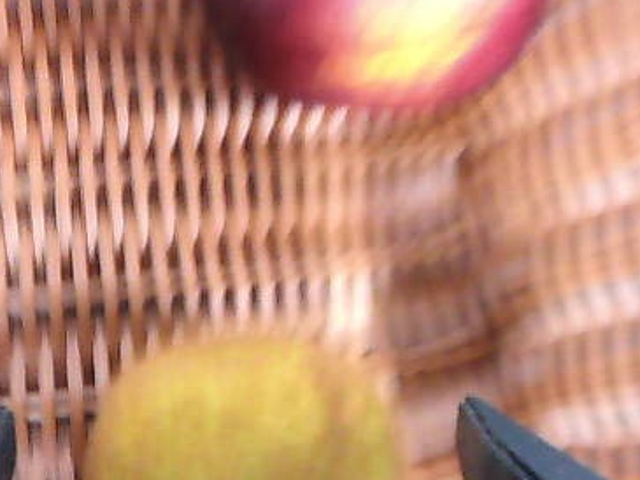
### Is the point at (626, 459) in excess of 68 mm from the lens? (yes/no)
yes

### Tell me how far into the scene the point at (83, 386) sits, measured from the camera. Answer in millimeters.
157 mm

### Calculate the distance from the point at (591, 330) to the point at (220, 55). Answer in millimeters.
96 mm

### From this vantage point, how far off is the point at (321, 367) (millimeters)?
119 mm

